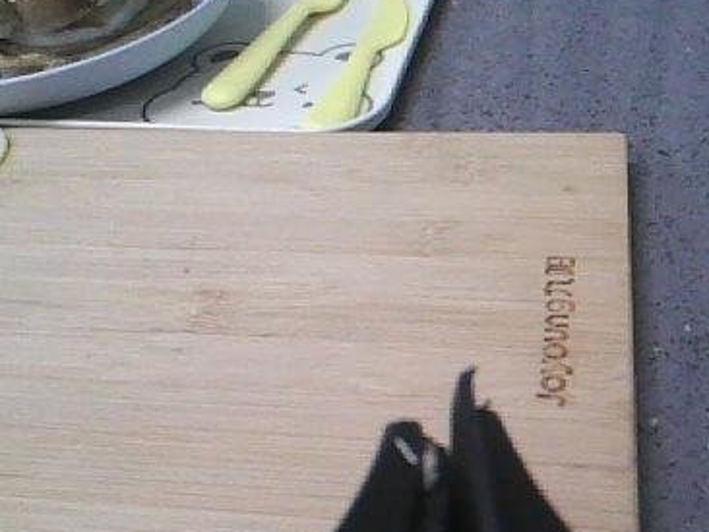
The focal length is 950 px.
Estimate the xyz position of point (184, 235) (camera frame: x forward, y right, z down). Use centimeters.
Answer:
(36.9, -6.4, -1.2)

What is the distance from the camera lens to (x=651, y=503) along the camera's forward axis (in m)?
0.267

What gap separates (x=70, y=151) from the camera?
42.8 cm

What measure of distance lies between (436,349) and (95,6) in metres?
0.256

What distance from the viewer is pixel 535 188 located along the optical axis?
36.4cm

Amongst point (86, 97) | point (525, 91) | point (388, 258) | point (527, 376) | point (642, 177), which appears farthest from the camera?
point (86, 97)

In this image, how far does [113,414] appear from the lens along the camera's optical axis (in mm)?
300

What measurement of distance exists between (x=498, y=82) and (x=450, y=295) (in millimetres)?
183

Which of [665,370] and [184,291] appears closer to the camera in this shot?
[665,370]

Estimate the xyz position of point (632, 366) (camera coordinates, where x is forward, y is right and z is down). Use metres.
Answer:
(0.286, 0.084, 0.031)

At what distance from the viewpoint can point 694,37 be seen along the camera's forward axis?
48.3 centimetres

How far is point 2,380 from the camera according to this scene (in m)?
0.319

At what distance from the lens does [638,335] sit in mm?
319

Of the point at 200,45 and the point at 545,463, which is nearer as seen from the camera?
the point at 545,463

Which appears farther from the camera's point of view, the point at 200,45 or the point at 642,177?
the point at 200,45

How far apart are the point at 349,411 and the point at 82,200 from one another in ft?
0.558

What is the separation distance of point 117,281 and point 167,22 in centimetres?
18.8

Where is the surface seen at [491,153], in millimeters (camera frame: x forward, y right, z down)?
(387, 56, -46)

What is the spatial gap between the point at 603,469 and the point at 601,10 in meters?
0.336

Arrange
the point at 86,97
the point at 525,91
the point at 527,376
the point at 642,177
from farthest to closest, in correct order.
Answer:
the point at 86,97 → the point at 525,91 → the point at 642,177 → the point at 527,376

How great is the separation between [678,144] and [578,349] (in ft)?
0.510

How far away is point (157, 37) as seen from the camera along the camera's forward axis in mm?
460

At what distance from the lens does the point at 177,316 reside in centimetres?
33.2
